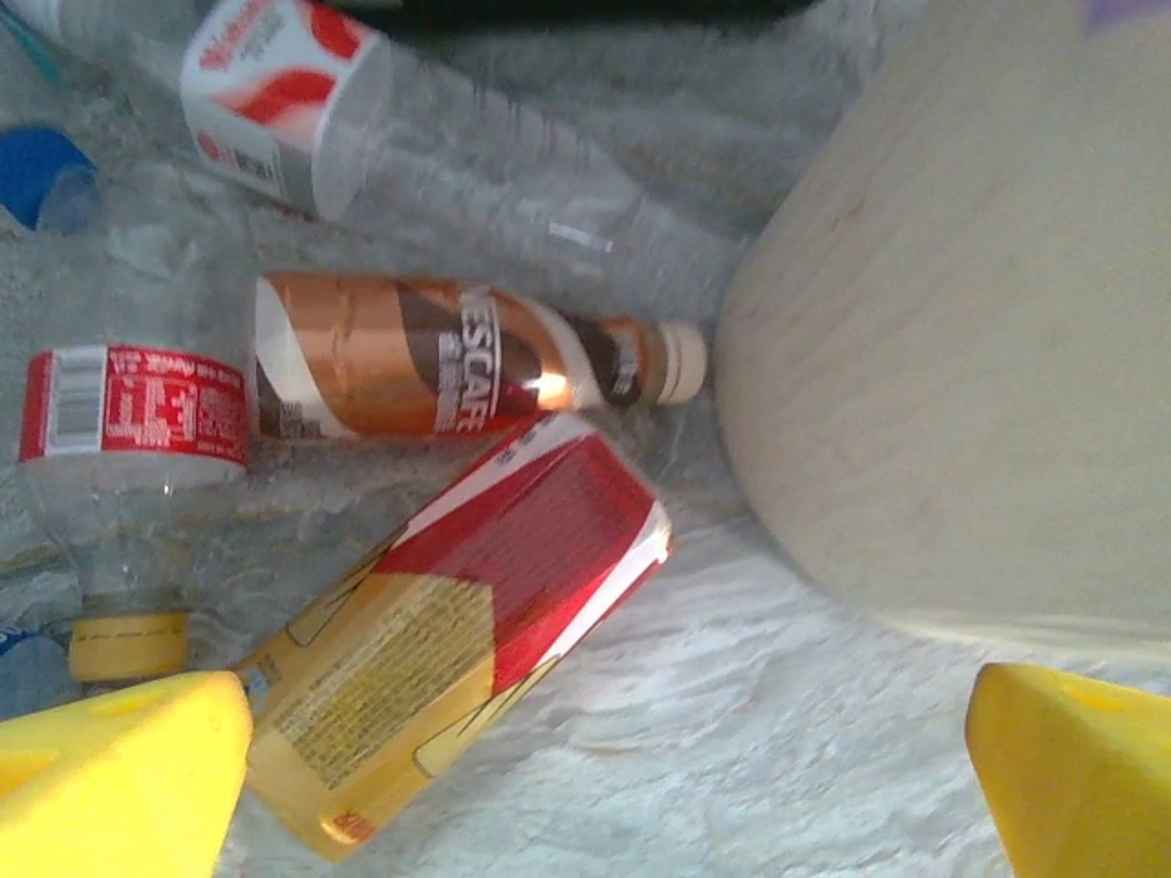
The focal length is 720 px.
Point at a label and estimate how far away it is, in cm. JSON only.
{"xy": [123, 397], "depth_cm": 20.3}
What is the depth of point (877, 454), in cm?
20.6
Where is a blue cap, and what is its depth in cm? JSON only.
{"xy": [39, 154], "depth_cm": 23.3}
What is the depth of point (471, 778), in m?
0.255
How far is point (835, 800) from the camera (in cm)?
28.3
